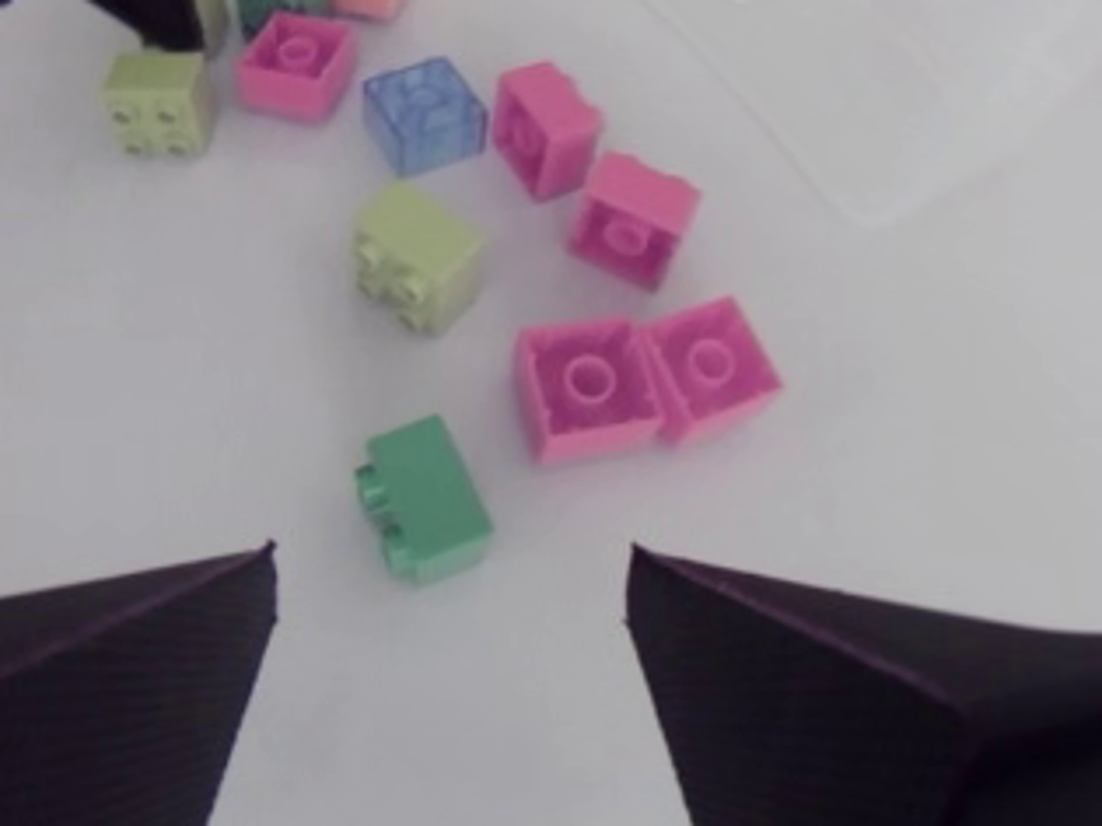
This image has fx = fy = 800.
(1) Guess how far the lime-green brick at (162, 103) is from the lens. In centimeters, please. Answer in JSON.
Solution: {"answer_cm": 23.0}
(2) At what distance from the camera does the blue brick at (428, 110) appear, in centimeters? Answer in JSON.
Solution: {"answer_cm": 24.6}
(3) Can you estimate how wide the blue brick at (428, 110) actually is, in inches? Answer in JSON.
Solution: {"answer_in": 1.4}
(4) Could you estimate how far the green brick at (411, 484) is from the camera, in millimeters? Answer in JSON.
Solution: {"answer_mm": 179}
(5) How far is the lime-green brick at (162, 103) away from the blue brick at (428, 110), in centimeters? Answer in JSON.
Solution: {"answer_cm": 8.5}
